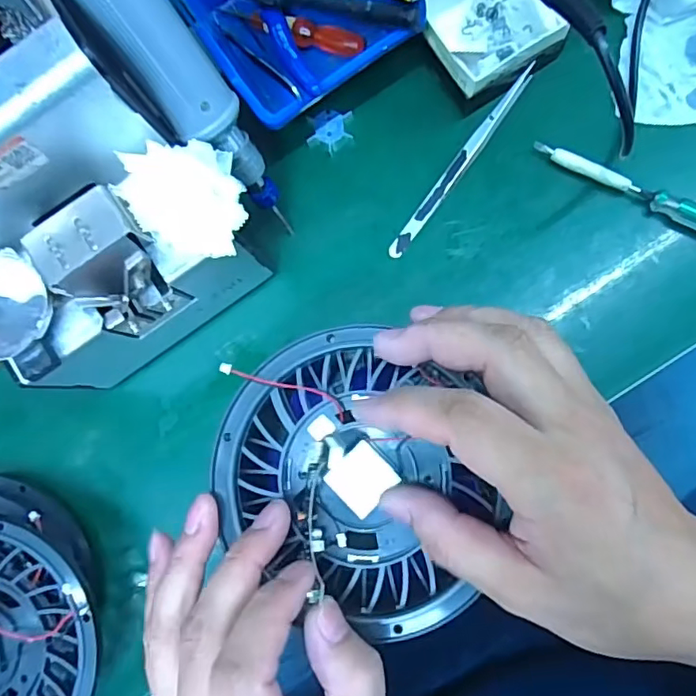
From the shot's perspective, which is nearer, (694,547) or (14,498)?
(694,547)

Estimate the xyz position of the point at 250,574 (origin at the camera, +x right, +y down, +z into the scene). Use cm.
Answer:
(-4.0, 9.3, 23.2)

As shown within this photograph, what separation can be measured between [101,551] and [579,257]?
33.0 cm

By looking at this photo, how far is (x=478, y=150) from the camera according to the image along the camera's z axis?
329 millimetres

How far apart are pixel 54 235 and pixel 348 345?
13.7 cm

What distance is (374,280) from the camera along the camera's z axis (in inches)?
13.39

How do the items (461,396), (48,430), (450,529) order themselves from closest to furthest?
(461,396), (450,529), (48,430)

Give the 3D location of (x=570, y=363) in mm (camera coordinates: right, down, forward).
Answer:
(94, 6, 229)

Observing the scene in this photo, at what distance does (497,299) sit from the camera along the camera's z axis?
0.320m

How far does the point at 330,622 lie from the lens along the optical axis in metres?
0.228

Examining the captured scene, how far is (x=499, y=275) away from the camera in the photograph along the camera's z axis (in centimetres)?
32.3

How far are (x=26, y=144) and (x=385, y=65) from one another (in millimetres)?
215

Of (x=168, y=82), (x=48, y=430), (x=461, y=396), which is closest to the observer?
(x=461, y=396)

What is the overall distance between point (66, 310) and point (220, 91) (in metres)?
0.126

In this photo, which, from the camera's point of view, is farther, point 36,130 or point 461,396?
point 36,130

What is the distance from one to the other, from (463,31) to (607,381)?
22.2 cm

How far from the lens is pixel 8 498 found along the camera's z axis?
326mm

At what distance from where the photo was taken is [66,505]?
0.343 metres

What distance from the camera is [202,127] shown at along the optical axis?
0.884 feet

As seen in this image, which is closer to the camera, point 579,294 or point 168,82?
point 168,82

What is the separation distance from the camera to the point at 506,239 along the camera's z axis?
326 mm

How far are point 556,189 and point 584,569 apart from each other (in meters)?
0.224

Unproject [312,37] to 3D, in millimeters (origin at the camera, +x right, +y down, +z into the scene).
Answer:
(-21, -188, 342)
